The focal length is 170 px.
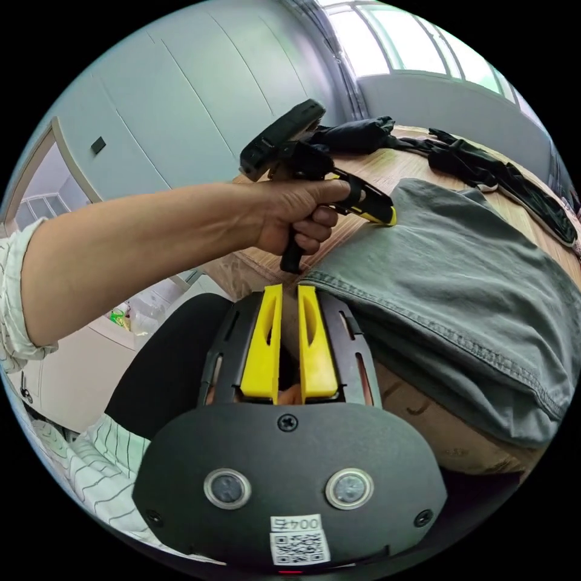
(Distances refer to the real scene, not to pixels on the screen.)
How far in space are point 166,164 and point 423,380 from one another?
1.597 m

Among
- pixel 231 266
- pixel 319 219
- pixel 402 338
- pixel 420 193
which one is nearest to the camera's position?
pixel 402 338

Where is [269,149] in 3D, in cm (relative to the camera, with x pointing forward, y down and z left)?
(12.0, -13.2, 1.8)

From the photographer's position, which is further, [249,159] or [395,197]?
[395,197]

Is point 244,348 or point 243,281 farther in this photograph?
point 243,281

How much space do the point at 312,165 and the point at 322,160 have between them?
0.49 inches

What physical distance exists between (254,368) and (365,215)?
0.668 ft

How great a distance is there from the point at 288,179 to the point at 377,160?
48.2 cm

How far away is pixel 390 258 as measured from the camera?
173 millimetres

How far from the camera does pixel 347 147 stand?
1.602 ft

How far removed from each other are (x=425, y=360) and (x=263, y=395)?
5.29 inches

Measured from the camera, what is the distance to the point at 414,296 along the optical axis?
5.57 inches

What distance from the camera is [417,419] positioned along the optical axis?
11.4cm

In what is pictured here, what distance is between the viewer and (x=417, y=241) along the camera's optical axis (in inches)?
6.92

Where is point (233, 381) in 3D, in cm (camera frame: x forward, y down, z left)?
(6.1, 3.5, 2.3)

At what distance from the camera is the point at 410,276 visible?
15.5 centimetres

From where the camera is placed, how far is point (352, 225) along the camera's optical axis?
247mm

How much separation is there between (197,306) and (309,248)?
215mm

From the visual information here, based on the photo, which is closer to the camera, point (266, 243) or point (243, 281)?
point (266, 243)

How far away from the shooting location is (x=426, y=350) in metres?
0.111

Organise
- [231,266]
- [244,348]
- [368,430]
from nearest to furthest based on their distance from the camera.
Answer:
[368,430], [244,348], [231,266]

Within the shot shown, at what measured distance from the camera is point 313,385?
0.061m

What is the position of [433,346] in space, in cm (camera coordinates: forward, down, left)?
(10.7, 4.3, -12.0)
